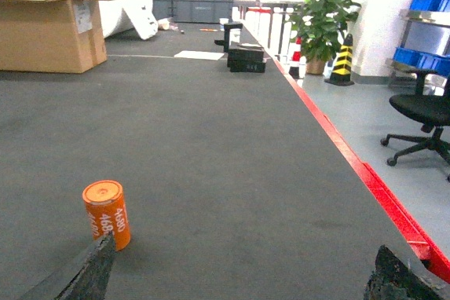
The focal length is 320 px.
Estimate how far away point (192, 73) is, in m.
1.19
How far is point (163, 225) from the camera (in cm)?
43.8
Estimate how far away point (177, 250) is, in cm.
39.7
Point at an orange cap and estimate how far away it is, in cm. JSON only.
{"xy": [106, 215], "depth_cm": 35.7}
